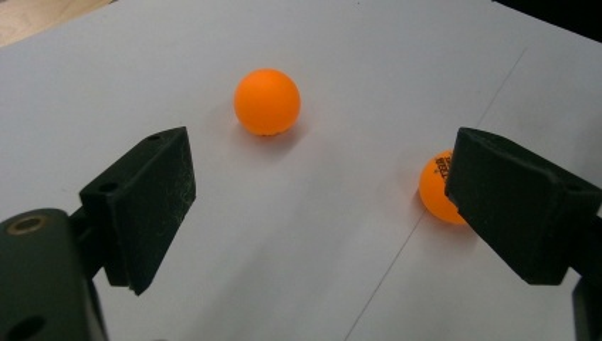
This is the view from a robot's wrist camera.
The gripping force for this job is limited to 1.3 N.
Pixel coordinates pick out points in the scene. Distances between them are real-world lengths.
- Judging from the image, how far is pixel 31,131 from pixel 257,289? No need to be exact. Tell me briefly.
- About 7 inches, straight-line.
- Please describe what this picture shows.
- The picture shows two orange balls on a pale surface, viewed between the dark jaws of a gripper.
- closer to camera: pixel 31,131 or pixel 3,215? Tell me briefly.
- It's pixel 3,215.
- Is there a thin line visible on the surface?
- Yes, a thin line is visible on the surface.
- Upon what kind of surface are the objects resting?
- A pale grey, flat surface.
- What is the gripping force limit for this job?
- The gripping force limit is 1.3 N.
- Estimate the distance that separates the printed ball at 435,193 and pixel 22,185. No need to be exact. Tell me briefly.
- They're about 9 inches apart.
